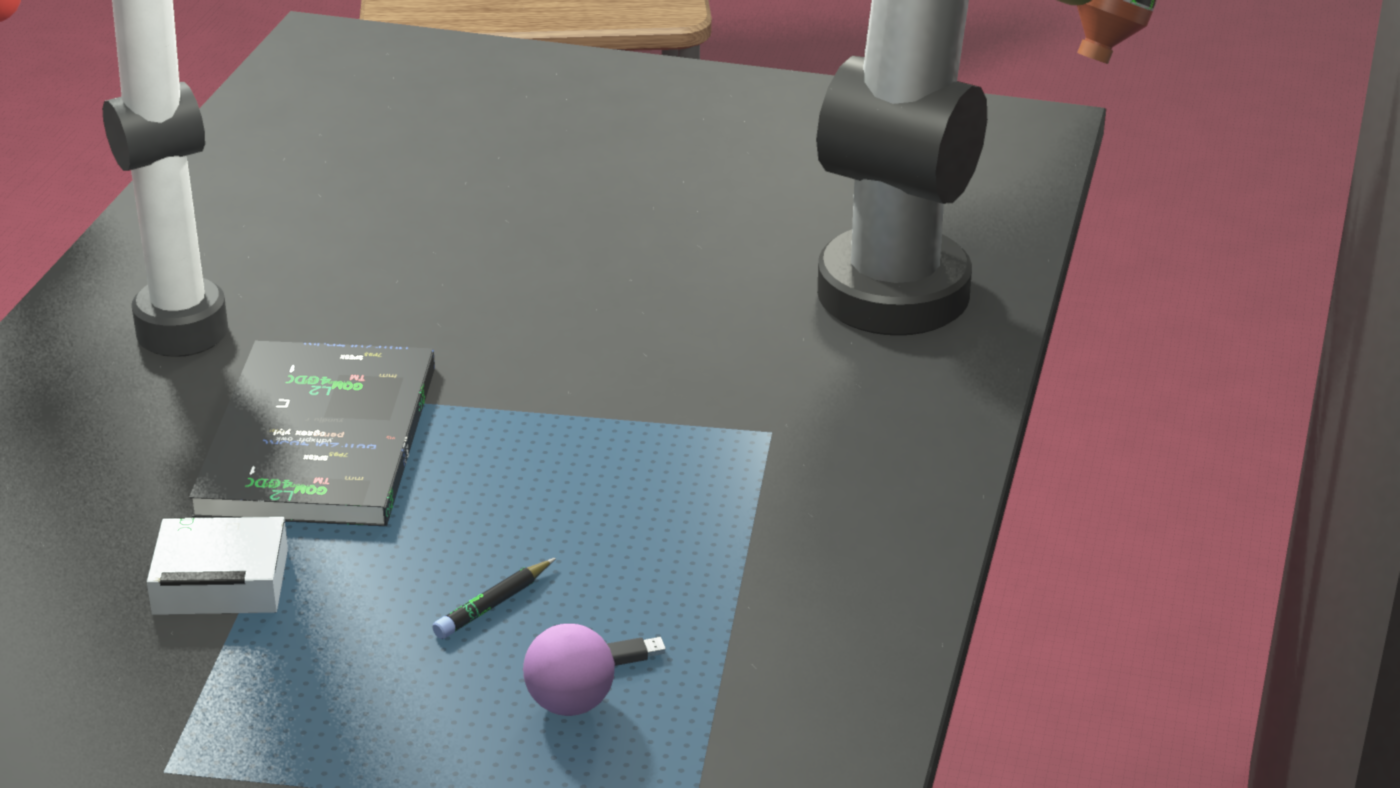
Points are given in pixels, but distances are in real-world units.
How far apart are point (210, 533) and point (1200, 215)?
2.224 meters

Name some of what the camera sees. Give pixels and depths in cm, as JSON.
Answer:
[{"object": "book", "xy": [316, 434], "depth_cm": 173.8}, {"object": "ball", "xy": [568, 669], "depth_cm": 148.1}]

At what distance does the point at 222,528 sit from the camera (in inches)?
64.07

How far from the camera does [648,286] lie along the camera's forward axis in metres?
1.941

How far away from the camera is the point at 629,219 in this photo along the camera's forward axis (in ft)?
6.657

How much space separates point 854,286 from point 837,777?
51.4cm

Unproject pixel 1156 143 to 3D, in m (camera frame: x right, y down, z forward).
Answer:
(0.701, -0.385, 3.729)

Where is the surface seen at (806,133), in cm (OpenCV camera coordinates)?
(9.5, -23.1, 215.6)

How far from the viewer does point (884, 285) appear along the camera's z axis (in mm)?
1876

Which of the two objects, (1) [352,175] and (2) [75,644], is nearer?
(2) [75,644]

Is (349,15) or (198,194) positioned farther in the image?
(349,15)

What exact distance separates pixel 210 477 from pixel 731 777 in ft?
1.506

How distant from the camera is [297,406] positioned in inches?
69.58

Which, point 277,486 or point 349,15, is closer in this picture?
point 277,486

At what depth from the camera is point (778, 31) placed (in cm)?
405.2

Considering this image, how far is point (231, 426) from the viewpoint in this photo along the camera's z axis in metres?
1.746

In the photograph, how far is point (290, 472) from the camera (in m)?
1.700

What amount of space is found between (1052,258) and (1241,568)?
3.272ft
